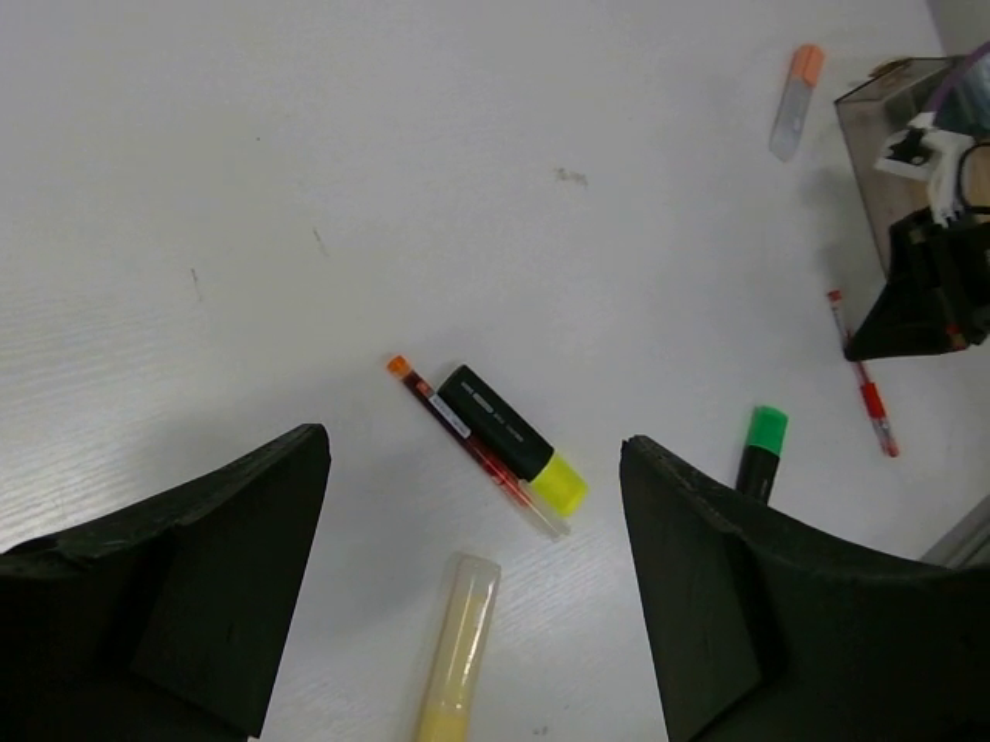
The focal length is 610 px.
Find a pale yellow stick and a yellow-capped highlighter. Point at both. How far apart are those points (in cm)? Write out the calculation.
Pale yellow stick: at (455, 650), depth ≈ 31.6 cm
Yellow-capped highlighter: at (511, 442), depth ≈ 33.8 cm
Difference in the image plane ≈ 11.0 cm
Depth difference = 33.8 - 31.6 = 2.2 cm
Distance = √(difference in the image plane² + depth difference²) = √(11.0² + 2.2²) = 11.2 cm
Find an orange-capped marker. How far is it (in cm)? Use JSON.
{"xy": [795, 102], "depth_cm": 50.6}
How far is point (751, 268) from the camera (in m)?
0.468
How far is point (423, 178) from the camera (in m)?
0.351
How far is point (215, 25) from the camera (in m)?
0.309
